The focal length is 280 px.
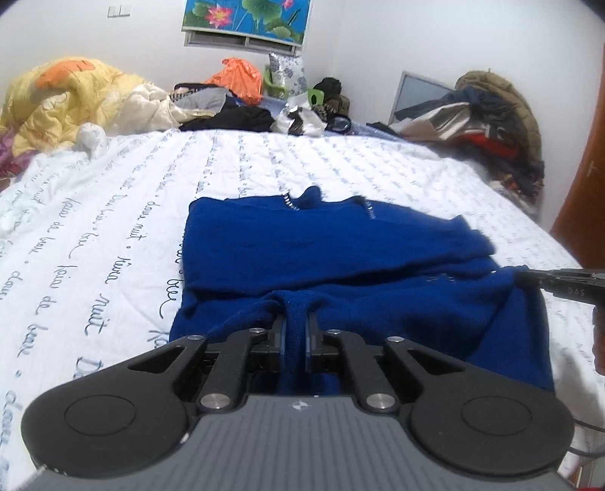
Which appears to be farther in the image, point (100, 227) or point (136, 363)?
point (100, 227)

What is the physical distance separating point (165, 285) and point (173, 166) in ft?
1.049

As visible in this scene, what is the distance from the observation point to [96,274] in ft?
0.760

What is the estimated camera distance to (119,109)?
608mm

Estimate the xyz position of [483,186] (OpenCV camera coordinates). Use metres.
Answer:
(0.646, -0.239, 0.814)

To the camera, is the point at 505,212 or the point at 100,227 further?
the point at 505,212

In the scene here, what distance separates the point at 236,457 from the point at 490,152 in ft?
6.893

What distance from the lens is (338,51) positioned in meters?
2.544

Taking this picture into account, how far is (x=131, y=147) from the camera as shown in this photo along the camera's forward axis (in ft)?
1.640

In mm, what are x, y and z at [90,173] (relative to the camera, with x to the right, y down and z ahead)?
(-367, -142, 385)

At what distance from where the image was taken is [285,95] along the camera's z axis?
87.30 inches

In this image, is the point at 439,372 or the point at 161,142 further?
the point at 161,142

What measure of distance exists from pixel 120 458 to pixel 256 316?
0.115 m

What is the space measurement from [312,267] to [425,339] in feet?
0.439

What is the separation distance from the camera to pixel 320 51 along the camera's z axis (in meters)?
2.443

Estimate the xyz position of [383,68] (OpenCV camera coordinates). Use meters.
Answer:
(0.840, -1.840, 2.273)

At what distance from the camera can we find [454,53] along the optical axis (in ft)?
5.409

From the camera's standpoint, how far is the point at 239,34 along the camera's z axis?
6.012ft

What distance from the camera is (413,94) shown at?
210.8 cm

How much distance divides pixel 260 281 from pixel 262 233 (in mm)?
69

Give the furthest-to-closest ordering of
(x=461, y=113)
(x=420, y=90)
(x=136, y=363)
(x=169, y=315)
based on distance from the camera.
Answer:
(x=420, y=90), (x=461, y=113), (x=169, y=315), (x=136, y=363)

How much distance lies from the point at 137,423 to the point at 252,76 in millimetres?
1763

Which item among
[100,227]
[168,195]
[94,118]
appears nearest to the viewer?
[100,227]
